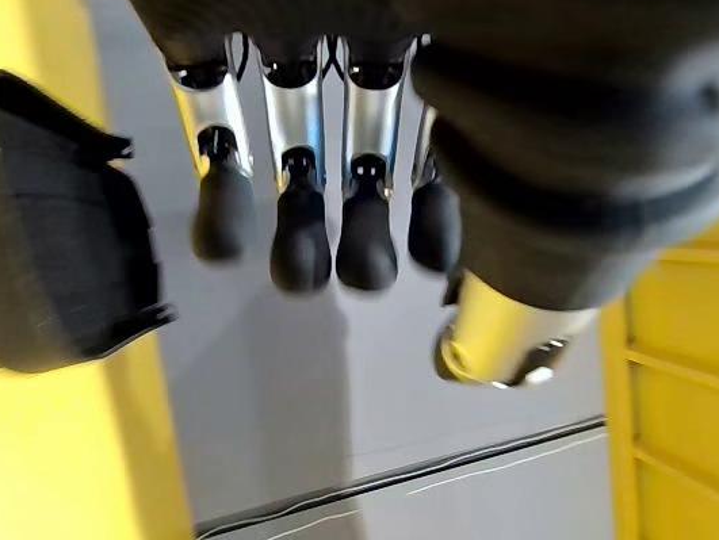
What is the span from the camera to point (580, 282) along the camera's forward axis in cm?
6.1

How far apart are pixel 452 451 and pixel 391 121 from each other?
0.811 m

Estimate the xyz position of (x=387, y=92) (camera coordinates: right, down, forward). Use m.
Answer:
(0.008, -0.048, 0.111)

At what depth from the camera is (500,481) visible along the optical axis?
84.1 centimetres

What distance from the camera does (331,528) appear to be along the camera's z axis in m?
0.705

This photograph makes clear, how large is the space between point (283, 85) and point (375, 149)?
0.108 feet

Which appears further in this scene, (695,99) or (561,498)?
(561,498)

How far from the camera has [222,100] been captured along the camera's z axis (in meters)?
0.123

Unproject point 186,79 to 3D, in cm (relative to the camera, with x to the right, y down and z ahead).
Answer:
(-5.0, -5.5, 11.7)

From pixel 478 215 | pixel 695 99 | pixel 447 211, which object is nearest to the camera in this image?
pixel 695 99

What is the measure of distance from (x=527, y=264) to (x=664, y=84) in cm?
2.8

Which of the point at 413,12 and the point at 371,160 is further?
the point at 371,160

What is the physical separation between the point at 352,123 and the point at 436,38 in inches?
2.62

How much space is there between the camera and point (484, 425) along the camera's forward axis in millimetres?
827

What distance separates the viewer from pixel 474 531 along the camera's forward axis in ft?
2.697

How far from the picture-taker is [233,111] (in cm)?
12.9

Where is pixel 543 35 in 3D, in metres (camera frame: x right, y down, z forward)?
(0.020, -0.026, 0.045)

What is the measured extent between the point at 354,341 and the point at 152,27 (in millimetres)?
658

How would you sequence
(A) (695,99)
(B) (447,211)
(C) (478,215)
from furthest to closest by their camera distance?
(B) (447,211) → (C) (478,215) → (A) (695,99)

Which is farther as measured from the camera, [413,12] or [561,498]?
[561,498]

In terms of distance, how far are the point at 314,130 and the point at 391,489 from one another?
0.769 m

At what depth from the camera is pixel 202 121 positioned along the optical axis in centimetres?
12.6

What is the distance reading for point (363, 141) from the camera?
0.122 meters
